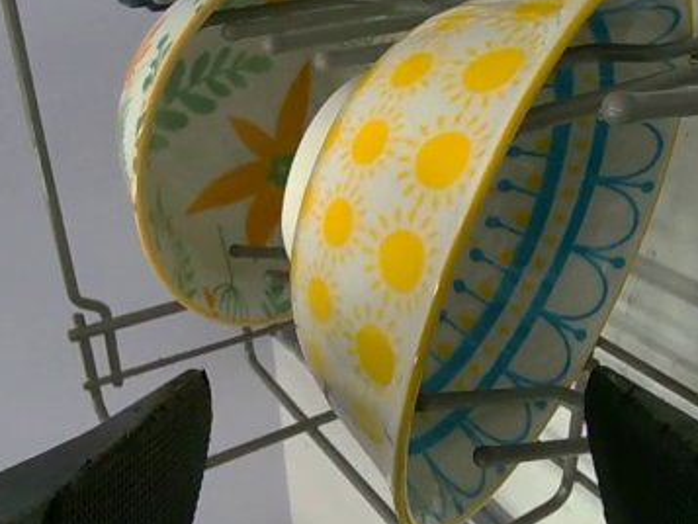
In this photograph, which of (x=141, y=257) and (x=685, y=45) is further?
(x=141, y=257)

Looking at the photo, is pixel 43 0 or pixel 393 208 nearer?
pixel 393 208

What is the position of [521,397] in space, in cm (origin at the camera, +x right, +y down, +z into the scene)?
(4.2, 3.3, 18.6)

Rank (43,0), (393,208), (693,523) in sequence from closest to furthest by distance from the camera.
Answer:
(693,523) < (393,208) < (43,0)

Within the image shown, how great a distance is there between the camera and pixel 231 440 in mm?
609

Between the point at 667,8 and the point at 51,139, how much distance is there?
0.38 meters

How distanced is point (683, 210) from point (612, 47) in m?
0.10

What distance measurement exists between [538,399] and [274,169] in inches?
5.07

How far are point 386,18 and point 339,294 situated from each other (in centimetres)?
12.5

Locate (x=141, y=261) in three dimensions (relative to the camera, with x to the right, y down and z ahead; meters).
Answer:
(-0.133, 0.000, 0.508)

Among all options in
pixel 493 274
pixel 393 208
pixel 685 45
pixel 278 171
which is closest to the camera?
pixel 393 208

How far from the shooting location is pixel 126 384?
536 millimetres

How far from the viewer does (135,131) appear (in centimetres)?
19.1

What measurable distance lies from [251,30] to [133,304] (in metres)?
0.34

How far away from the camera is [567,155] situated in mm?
192

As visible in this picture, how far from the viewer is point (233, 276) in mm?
245

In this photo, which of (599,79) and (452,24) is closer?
(452,24)

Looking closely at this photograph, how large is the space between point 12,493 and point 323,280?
0.178 feet

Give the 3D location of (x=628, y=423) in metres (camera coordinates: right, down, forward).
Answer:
(0.045, 0.026, 0.121)

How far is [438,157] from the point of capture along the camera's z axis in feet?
0.36

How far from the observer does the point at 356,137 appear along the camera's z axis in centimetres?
12.3

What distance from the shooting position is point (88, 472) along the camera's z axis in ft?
0.32

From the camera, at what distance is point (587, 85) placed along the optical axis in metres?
0.16
